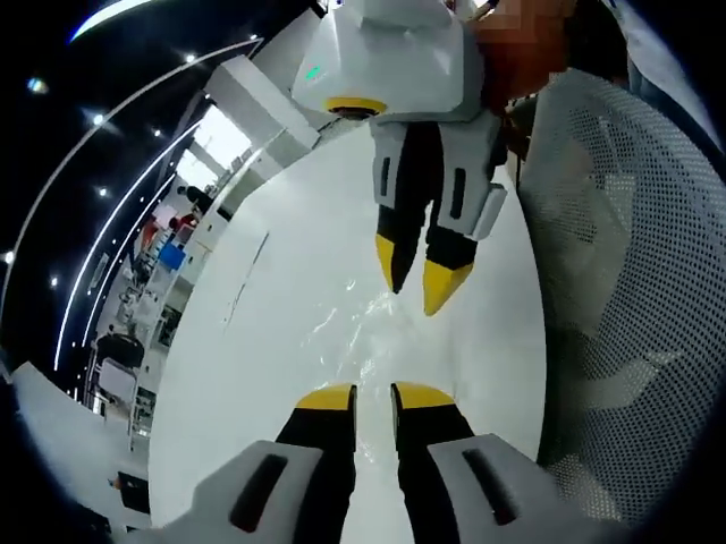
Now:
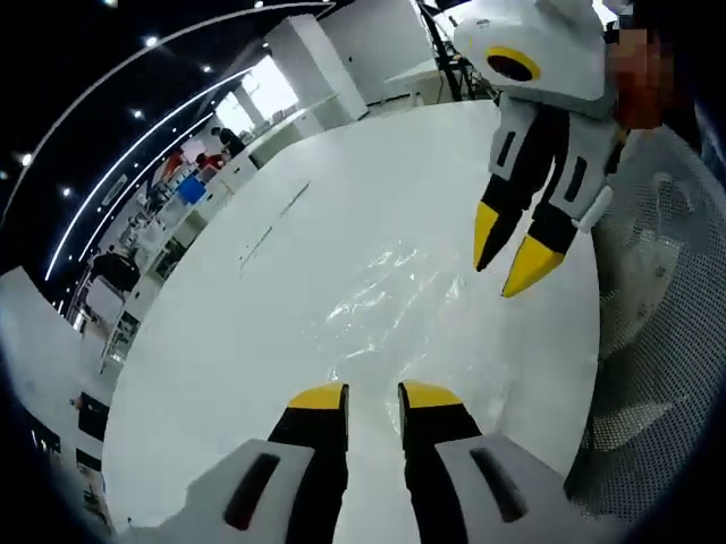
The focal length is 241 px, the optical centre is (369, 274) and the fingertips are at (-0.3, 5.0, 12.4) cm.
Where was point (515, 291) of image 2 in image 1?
[435, 309]
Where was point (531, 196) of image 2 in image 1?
[424, 217]
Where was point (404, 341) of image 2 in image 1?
[360, 362]
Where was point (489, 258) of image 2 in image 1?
[400, 284]
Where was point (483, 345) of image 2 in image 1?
[426, 356]
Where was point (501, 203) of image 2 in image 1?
[394, 232]
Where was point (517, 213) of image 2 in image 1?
[414, 238]
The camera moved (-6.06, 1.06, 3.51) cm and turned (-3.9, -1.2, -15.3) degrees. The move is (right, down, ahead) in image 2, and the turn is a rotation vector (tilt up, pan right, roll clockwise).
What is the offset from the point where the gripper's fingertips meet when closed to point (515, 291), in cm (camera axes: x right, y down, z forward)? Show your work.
Same point in image 1: (435, 309)
Lens distortion: too large to triangulate
Depth ~ 13.8 cm
Right of the camera ~ 9.7 cm
Down from the camera ~ 1.2 cm
Offset = (right, down, depth) - fingertips = (9.7, 1.2, 13.8) - (-0.3, 5.0, 12.4) = (10.0, -3.8, 1.4) cm
Between the fingers? no
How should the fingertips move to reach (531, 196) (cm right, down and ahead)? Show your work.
Same point in image 1: (424, 217)
Lens distortion: too large to triangulate
Depth ~ 13.8 cm
Right of the camera ~ 11.7 cm
Down from the camera ~ -5.6 cm
Offset = (right, down, depth) - fingertips = (11.7, -5.6, 13.8) - (-0.3, 5.0, 12.4) = (12.0, -10.6, 1.4) cm
Between the fingers? no
